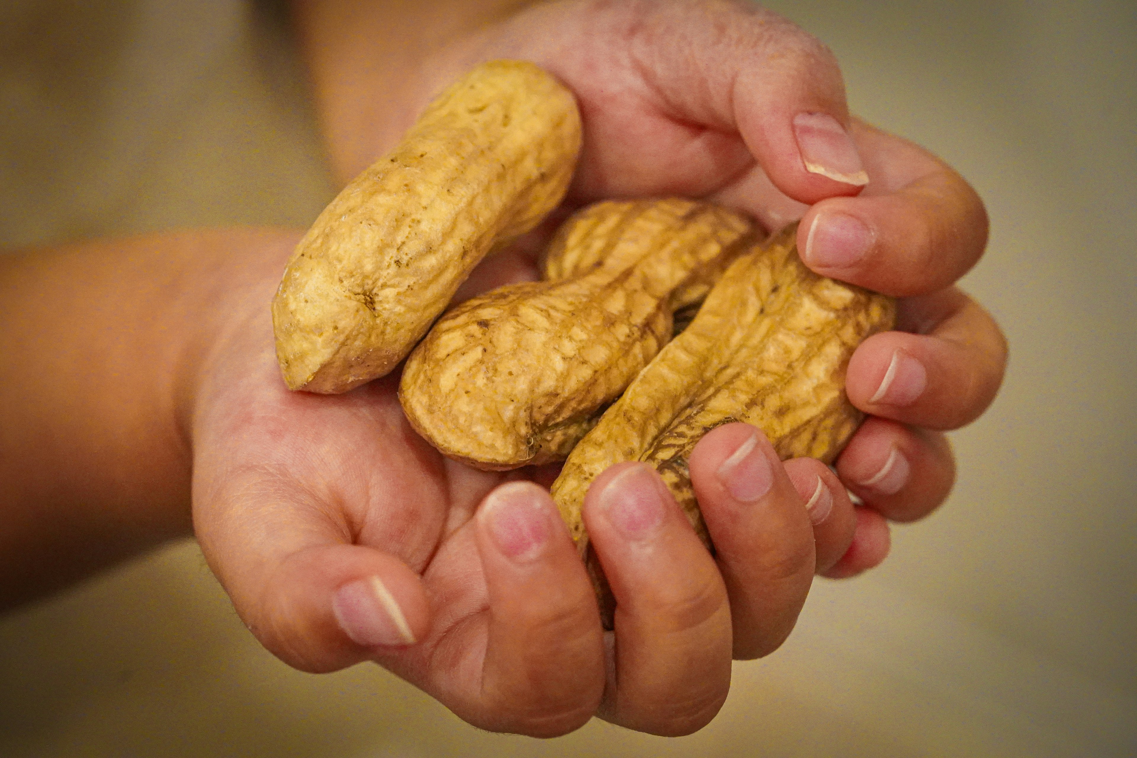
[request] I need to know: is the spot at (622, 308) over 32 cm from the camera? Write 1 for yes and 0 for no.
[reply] 0
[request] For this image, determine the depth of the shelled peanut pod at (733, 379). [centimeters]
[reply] 12.7
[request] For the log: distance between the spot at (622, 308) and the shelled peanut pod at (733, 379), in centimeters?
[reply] 1.5
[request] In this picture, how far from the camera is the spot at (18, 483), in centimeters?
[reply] 17.0
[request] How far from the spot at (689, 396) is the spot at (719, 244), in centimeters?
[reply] 2.6
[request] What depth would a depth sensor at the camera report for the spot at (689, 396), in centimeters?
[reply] 12.8
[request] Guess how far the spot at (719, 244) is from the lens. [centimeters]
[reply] 14.5
